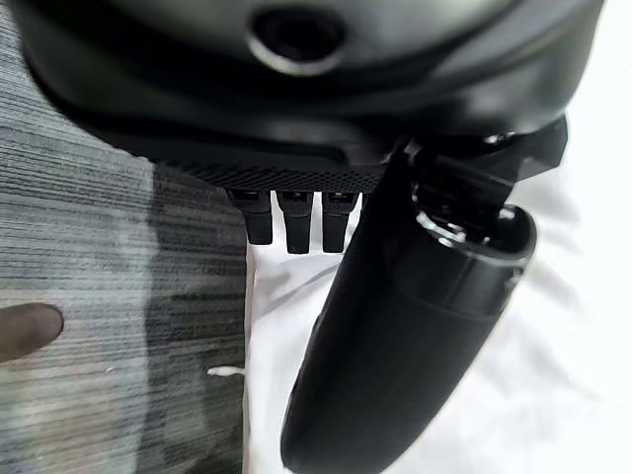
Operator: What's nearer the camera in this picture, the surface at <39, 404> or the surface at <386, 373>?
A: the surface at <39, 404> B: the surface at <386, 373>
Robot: B: the surface at <386, 373>
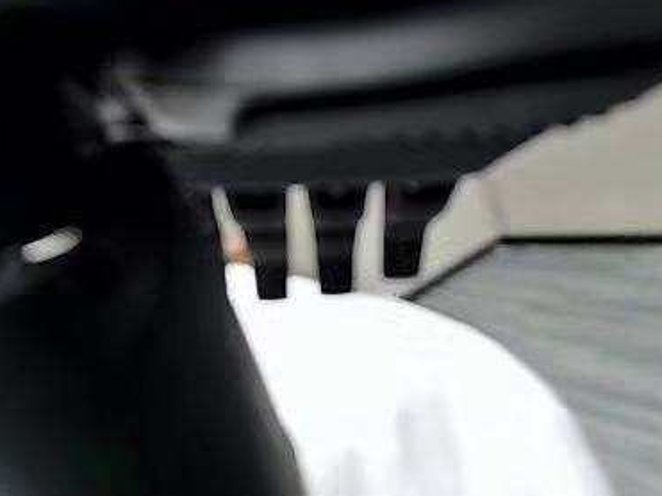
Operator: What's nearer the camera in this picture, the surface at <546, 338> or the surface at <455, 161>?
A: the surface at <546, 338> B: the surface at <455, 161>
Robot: B: the surface at <455, 161>
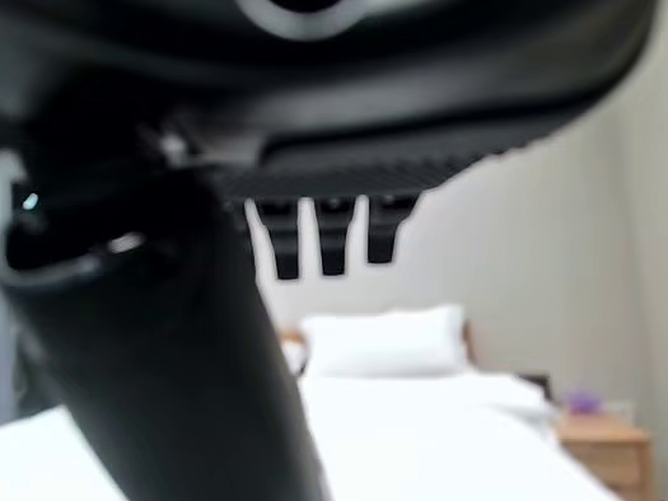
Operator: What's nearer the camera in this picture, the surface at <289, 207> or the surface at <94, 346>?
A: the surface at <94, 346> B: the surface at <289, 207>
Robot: A: the surface at <94, 346>
